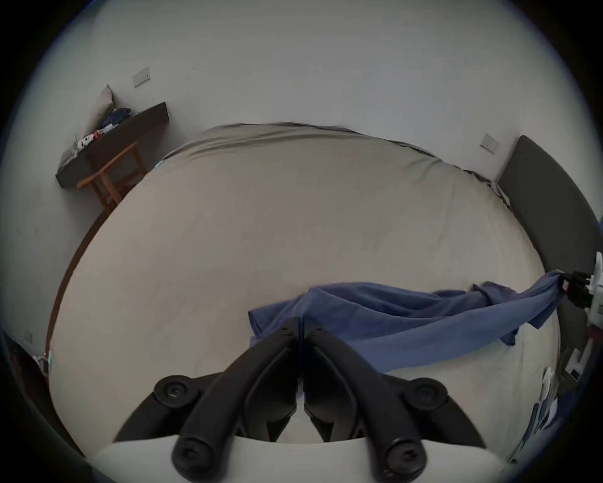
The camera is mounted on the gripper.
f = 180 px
Distance of pixel [231, 333] from the lens?
220 mm
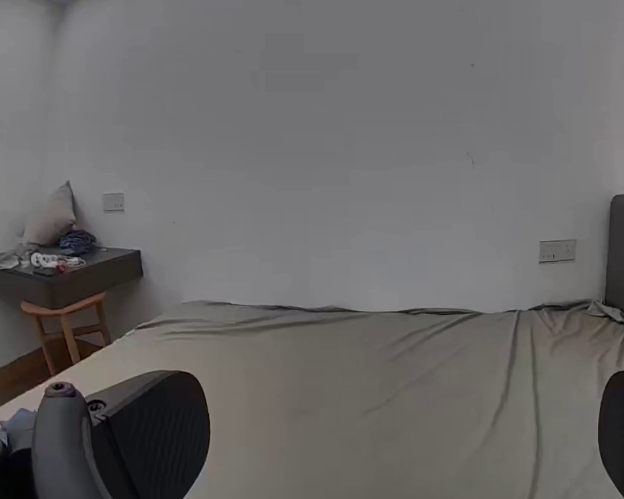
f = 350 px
Distance of pixel [516, 202] from the lens?
1226 mm
